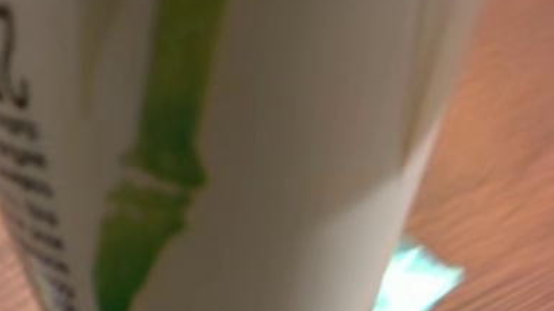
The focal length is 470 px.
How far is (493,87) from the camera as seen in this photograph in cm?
38.2

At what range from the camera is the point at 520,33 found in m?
0.389

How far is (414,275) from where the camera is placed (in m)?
0.359

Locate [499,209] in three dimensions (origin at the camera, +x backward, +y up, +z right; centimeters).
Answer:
(-37.7, -4.0, 16.5)

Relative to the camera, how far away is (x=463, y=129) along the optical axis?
1.230 ft

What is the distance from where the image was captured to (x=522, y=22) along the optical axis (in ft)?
1.279

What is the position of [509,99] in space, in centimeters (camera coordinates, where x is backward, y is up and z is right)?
(-38.4, 4.4, 17.6)

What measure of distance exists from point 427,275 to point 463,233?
42 mm

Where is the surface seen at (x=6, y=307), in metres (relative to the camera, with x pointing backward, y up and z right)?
(-0.306, -0.106, -0.188)

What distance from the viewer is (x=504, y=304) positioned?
1.224 feet

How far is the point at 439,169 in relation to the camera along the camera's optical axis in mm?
369

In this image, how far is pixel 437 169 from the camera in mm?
369

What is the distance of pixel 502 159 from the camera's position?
380 mm
